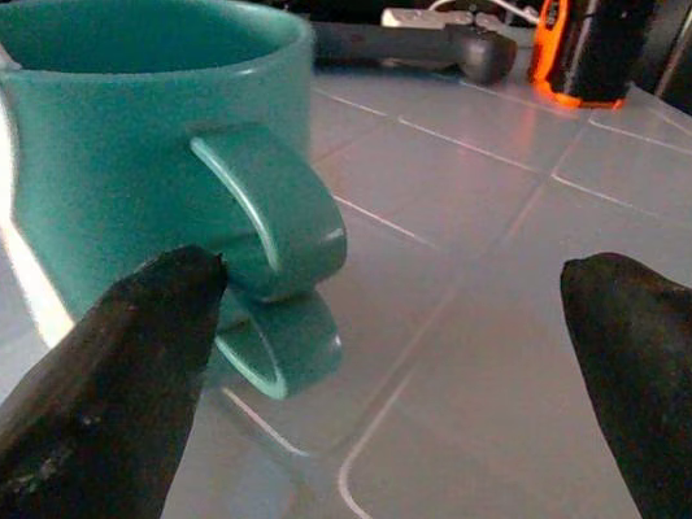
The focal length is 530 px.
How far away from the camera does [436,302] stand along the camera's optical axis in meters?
0.19

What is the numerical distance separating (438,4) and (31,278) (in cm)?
51.1

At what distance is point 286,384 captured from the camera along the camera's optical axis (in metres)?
0.11

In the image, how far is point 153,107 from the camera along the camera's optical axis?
9.2cm

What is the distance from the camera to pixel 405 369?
0.16m

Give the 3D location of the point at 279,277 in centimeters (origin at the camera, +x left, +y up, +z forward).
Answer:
(1.2, -0.3, 9.2)

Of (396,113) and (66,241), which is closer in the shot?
(66,241)

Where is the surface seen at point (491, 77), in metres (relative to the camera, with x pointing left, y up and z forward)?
(-0.112, 0.141, 0.398)

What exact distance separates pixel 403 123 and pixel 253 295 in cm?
25.8

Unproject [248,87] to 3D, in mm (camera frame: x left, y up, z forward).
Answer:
(19, 33, 99)

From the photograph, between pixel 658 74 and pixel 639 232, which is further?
pixel 658 74

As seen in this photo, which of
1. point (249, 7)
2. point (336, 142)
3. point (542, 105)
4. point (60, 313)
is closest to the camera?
point (60, 313)

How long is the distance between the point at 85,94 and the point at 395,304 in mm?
124

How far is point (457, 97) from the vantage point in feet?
1.25

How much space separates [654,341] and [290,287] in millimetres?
58

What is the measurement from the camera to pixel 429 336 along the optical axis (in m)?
0.17

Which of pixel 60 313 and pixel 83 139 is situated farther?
pixel 60 313

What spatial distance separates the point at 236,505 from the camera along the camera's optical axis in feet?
0.41

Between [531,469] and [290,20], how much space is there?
5.28 inches

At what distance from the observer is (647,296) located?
0.250 feet

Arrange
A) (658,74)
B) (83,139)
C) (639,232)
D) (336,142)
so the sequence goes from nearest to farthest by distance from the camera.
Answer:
(83,139), (639,232), (336,142), (658,74)

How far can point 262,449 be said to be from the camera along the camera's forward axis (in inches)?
5.35

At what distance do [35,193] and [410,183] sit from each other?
7.57 inches
